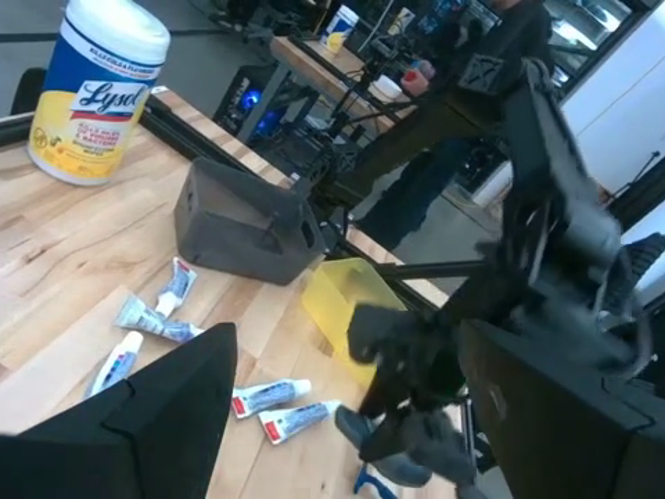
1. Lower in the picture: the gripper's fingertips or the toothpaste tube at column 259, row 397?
the toothpaste tube at column 259, row 397
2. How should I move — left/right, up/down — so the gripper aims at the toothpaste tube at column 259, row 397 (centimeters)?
left: 6.9, down: 25.3
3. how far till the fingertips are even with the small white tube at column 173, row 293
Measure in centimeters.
37.5
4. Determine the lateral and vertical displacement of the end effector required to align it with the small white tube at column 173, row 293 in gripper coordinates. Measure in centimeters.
left: 17.3, down: 16.4
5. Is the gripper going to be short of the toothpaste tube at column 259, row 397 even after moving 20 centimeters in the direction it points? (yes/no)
yes
